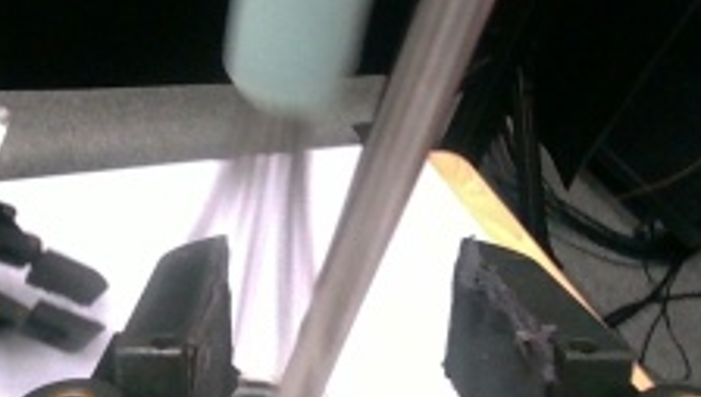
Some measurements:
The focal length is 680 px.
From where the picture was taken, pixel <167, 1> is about 131cm away.
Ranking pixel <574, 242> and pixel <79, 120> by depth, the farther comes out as pixel <574, 242>.
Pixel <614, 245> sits 160cm from the camera.
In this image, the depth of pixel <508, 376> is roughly 8cm.
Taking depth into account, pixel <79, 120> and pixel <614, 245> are 120cm apart.
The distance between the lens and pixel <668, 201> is 154cm.
